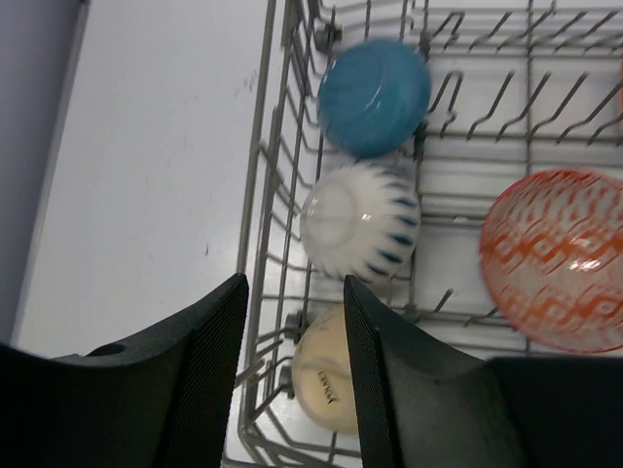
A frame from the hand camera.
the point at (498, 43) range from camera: 15.7 inches
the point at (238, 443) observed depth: 15.6 inches
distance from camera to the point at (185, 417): 3.1 inches
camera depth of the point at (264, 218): 8.9 inches
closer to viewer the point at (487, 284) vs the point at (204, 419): the point at (204, 419)
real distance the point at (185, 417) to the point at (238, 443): 14.5 inches
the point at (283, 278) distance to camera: 14.5 inches
